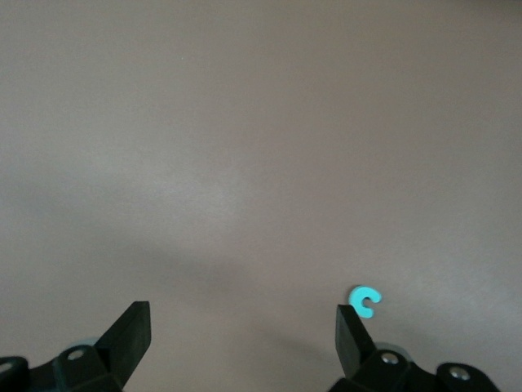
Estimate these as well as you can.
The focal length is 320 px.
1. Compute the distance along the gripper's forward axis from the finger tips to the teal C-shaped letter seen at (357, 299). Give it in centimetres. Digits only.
10.2
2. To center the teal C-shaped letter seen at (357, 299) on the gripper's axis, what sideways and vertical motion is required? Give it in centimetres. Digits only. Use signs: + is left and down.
[-9.0, 3.2]
